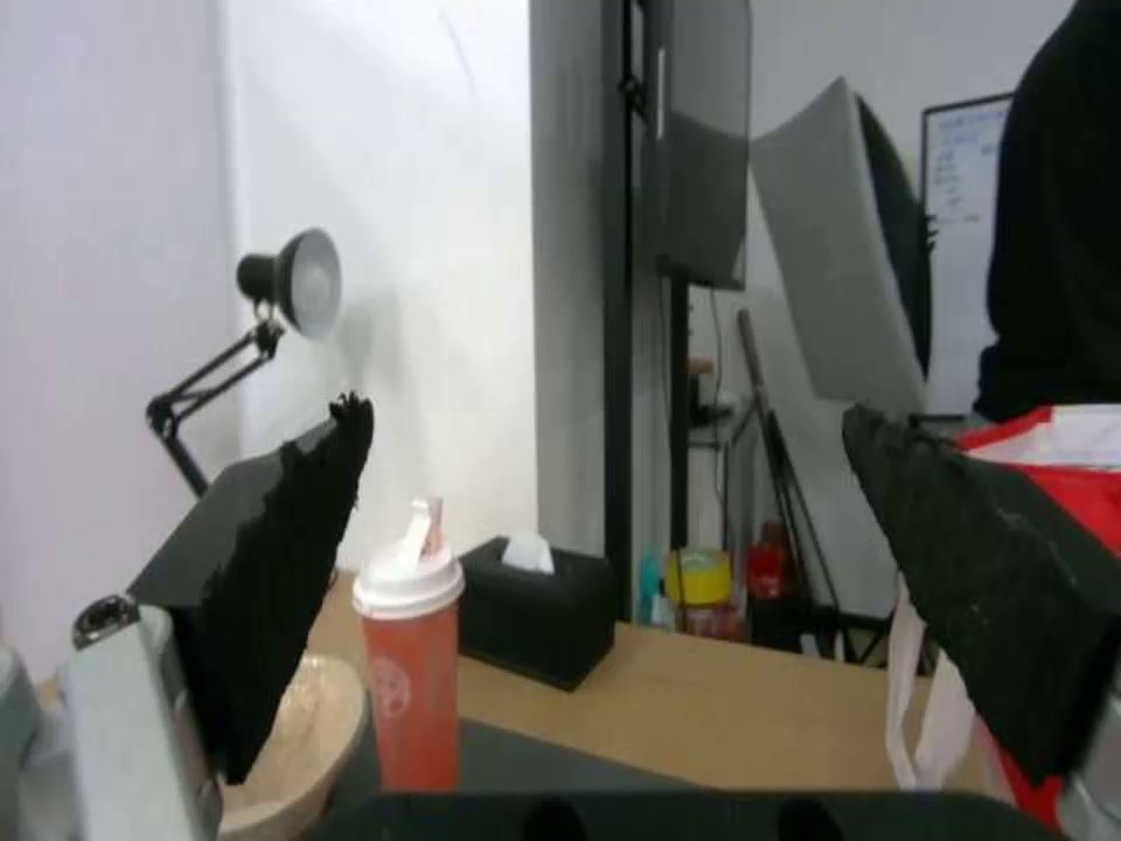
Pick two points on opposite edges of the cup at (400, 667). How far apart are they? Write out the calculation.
Actual size ~ 6.8 cm
Edges: (368, 667), (456, 669)
Size in the image = sqrt((456 - 368)**2 + (669 - 667)**2) = 88 px
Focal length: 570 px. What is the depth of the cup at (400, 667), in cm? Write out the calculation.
Distance from the camera = focal length * actual size / size in the image = 570 * 6.8 / 88 = 44.0 cm
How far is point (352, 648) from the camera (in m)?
0.801
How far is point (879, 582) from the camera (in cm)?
264.9
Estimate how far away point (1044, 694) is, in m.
0.077
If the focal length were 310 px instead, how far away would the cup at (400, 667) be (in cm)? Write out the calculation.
Distance from the camera = focal length * actual size / size in the image = 310 * 6.8 / 88 = 24.0 cm
